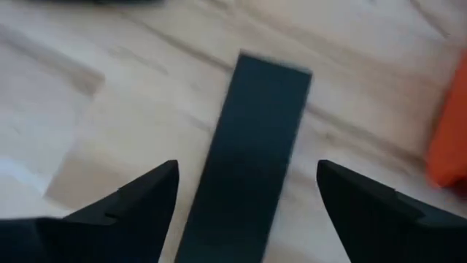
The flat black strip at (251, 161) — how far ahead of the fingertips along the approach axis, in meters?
About 0.030m along the axis.
